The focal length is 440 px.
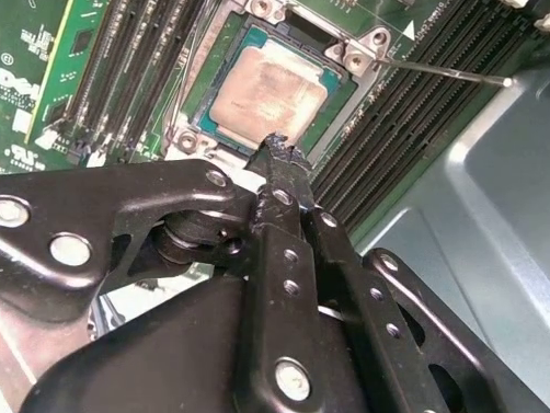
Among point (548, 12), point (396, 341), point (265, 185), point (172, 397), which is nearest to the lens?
point (172, 397)

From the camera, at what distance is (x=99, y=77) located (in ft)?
0.609

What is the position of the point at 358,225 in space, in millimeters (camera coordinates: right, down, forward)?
(46, 10, 245)

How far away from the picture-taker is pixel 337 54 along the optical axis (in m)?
0.187

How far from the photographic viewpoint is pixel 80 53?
168 mm

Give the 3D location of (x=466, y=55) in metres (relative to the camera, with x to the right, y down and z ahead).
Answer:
(0.083, -0.066, 0.191)

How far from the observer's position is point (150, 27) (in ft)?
0.578

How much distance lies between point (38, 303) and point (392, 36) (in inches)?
6.83

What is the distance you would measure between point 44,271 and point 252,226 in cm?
5.3

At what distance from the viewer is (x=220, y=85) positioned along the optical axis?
0.628ft

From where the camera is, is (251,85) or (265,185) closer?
(265,185)

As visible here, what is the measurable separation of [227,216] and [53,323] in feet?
0.166

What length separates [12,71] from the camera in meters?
0.186

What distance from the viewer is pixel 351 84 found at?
0.647ft

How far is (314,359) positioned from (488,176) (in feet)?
0.522

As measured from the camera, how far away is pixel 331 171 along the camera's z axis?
0.734 ft

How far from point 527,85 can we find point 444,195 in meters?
0.059

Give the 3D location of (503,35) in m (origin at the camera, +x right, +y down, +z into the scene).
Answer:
(0.096, -0.072, 0.186)

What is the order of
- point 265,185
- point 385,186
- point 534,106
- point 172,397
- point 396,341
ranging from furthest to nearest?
point 385,186 > point 534,106 > point 265,185 > point 396,341 > point 172,397

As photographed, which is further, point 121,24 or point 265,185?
point 121,24

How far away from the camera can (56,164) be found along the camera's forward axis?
0.708ft

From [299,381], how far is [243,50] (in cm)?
14.8

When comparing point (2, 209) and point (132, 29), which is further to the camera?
point (132, 29)
